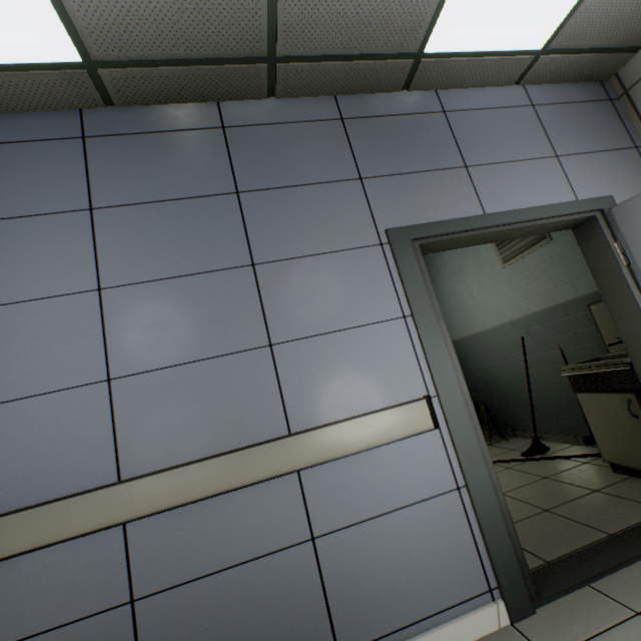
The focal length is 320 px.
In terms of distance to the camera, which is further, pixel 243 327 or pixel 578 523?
pixel 578 523

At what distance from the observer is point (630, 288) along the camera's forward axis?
225 centimetres

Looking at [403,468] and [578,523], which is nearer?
[403,468]

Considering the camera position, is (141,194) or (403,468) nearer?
(403,468)

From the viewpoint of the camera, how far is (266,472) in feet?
5.09

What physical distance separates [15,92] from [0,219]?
2.39 feet

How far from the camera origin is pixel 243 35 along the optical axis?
5.85ft

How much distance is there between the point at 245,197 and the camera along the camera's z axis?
6.48 feet

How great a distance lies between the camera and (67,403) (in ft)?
5.08

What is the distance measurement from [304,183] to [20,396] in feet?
6.22

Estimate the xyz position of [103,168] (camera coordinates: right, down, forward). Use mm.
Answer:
(-1271, -890, 1879)

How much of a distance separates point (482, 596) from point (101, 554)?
6.01 ft

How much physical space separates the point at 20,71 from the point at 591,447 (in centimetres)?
569

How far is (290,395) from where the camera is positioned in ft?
5.64

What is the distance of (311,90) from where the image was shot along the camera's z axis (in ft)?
7.24

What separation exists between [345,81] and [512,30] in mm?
1154

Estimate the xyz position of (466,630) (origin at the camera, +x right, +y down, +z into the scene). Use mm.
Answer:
(704, 1498, 1549)

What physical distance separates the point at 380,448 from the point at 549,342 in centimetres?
326

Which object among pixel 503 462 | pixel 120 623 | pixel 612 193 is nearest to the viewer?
pixel 120 623

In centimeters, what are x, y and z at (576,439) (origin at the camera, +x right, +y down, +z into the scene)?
(299, 139, 374)

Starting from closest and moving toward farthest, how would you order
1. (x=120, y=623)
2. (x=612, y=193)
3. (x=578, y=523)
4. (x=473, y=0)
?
1. (x=120, y=623)
2. (x=473, y=0)
3. (x=578, y=523)
4. (x=612, y=193)

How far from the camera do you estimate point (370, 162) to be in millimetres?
2189

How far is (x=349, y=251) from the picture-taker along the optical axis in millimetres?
1992
